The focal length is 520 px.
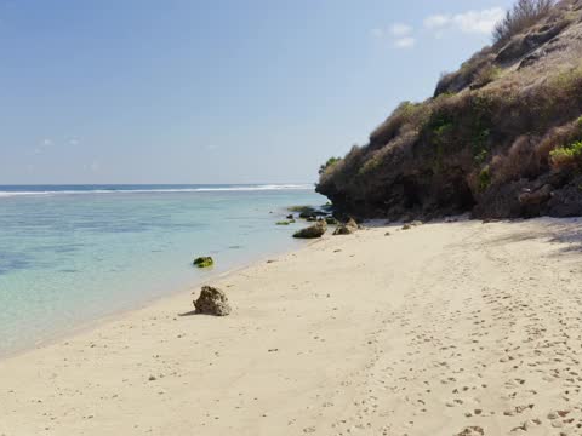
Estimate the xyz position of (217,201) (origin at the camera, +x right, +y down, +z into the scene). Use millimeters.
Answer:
(-11293, -2522, 80014)

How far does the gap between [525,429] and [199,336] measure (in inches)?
256

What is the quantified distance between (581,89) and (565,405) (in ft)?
72.7

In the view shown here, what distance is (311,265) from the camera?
1666 cm

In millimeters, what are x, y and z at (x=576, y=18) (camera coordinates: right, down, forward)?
(21498, -15008, 38134)

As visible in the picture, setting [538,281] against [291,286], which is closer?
[538,281]

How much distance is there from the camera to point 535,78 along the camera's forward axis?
28048 mm

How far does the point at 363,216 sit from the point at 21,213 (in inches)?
1474

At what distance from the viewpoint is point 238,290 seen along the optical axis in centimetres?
1410

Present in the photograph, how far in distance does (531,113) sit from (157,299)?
20.7m

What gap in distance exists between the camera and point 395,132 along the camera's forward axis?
3619cm

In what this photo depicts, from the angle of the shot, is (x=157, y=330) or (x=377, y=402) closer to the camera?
(x=377, y=402)

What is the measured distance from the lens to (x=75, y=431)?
20.0 feet

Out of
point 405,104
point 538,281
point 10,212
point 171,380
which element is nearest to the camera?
point 171,380

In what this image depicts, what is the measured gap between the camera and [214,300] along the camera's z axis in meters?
11.3

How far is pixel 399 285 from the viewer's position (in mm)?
11702

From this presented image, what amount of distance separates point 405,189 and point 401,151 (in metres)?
2.33

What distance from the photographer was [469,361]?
6.23 metres

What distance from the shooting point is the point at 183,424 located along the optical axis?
6.02 meters

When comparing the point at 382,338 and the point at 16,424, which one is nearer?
the point at 16,424

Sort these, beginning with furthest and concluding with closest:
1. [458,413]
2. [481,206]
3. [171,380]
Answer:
[481,206], [171,380], [458,413]

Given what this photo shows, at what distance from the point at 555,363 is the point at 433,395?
1.40 m

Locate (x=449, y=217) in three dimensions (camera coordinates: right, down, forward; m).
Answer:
(8.13, -0.03, 26.21)
